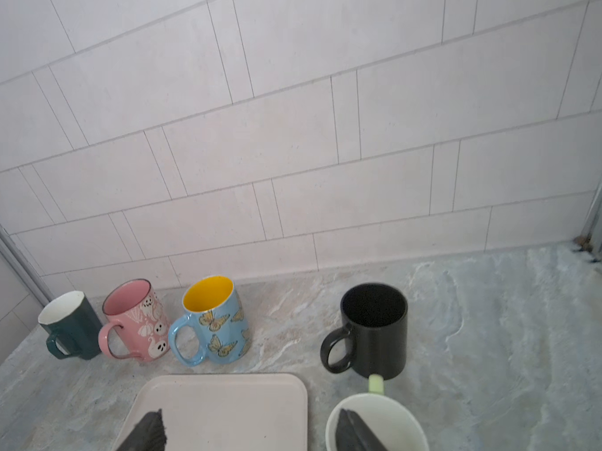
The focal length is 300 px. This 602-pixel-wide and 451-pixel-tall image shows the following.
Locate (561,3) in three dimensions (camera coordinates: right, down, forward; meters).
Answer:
(0.316, -0.255, 0.473)

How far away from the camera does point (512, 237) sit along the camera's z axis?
2.071 feet

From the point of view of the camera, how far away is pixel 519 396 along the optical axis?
379 millimetres

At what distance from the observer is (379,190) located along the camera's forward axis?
1.948 feet

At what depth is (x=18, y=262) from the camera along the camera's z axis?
0.64 metres

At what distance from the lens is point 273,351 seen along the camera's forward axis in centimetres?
46.6

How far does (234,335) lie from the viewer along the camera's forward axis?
44.8 centimetres

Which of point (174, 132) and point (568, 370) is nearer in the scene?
point (568, 370)

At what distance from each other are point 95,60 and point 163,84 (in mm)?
118

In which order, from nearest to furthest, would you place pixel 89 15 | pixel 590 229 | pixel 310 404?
pixel 310 404 < pixel 89 15 < pixel 590 229

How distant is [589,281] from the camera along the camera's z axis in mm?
515

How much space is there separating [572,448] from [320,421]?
0.25 metres

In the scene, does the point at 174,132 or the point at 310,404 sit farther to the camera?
the point at 174,132

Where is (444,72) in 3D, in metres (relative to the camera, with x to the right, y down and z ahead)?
(0.201, -0.204, 0.506)

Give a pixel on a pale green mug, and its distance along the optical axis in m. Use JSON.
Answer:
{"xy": [391, 428], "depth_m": 0.279}

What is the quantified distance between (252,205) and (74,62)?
15.16 inches

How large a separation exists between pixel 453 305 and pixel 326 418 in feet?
0.86

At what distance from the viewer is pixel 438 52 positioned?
19.45 inches
